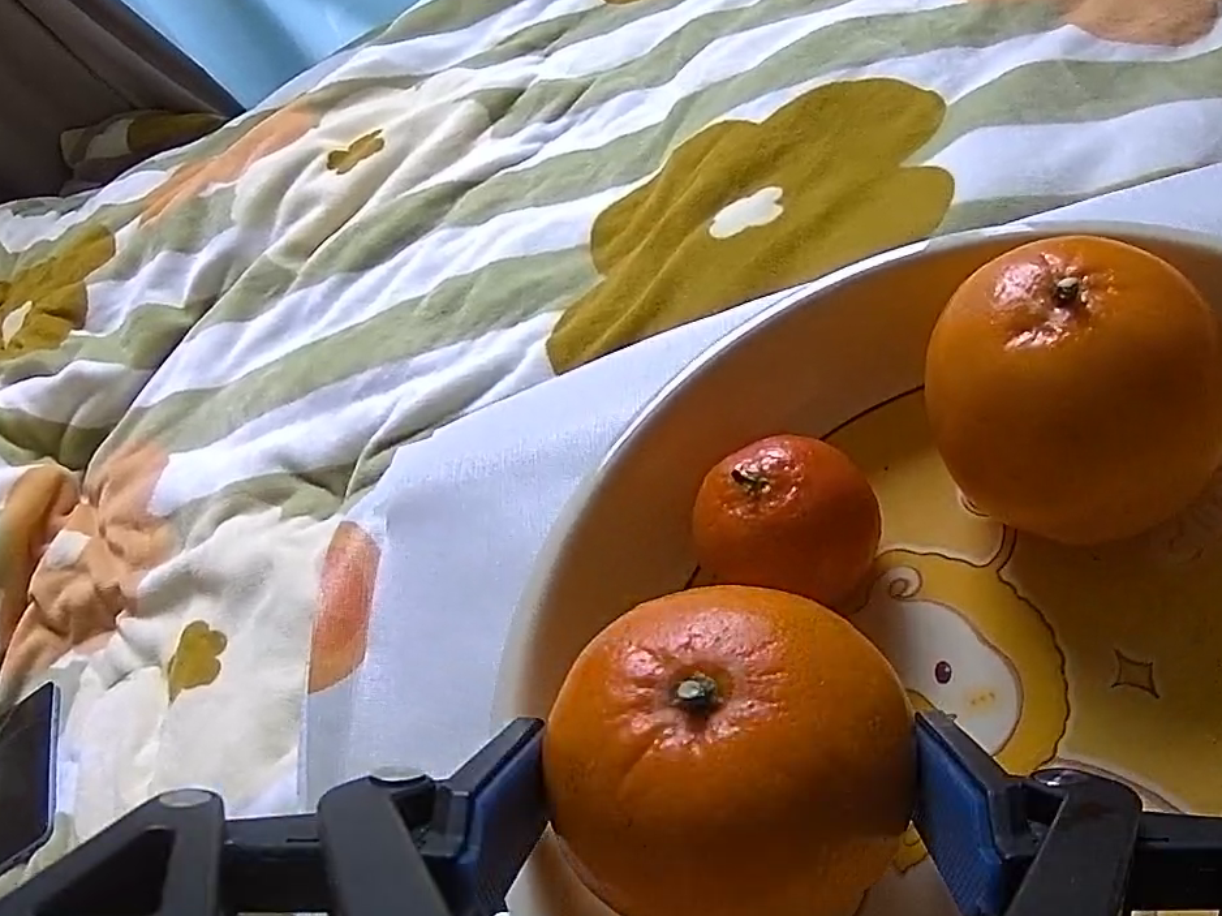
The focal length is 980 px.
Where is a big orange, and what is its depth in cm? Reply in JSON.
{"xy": [728, 744], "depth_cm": 12.2}
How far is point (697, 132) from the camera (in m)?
0.665
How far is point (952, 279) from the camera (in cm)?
20.5
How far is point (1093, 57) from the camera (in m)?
0.572
